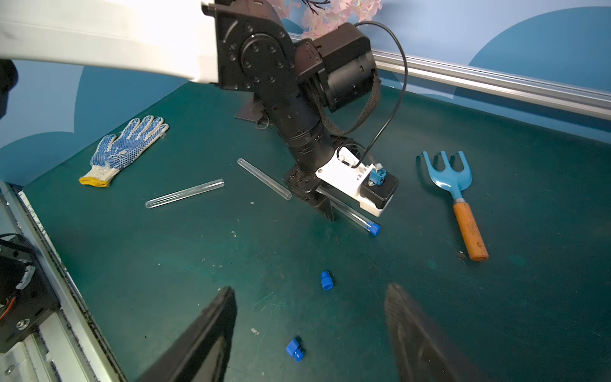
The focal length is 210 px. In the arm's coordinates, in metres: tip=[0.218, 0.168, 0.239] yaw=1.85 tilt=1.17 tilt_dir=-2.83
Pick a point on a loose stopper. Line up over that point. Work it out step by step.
Loose stopper: pixel (327, 280)
Where the gripper would land: (322, 348)
Offset right in the image: about 0.011 m
Offset up in the image: about 0.071 m
Image right, in the arm's axes = (cos(yaw), sin(yaw)) = (cos(1.85), sin(1.85)) = (-0.276, 0.961)
Image up, in the arm's axes = (-sin(yaw), cos(yaw)) = (-0.961, -0.276)
Move = offset right * image right + offset up * image up = 0.011 * (-0.276, 0.961) + 0.071 * (-0.961, -0.276) = (-0.071, -0.009) m
Goal = tip + move = (0.218, 0.168) + (-0.071, -0.009) = (0.147, 0.159) m
Length of the move = sqrt((-0.071)^2 + (-0.009)^2) = 0.072 m
Lined up before moving (within 0.02 m)? 0.072 >= 0.02, so no
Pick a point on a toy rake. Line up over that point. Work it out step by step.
Toy rake: pixel (451, 180)
Where the gripper would land: (322, 348)
Offset right in the image: about 0.236 m
Offset up in the image: about 0.218 m
Image right, in the arm's axes = (cos(yaw), sin(yaw)) = (cos(1.85), sin(1.85)) = (-0.276, 0.961)
Image up, in the arm's axes = (-sin(yaw), cos(yaw)) = (-0.961, -0.276)
Move = offset right * image right + offset up * image up = 0.236 * (-0.276, 0.961) + 0.218 * (-0.961, -0.276) = (-0.275, 0.167) m
Goal = tip + move = (0.218, 0.168) + (-0.275, 0.167) = (-0.057, 0.335) m
Length of the move = sqrt((-0.275)^2 + 0.167^2) = 0.322 m
Lined up before moving (within 0.02 m)? 0.322 >= 0.02, so no
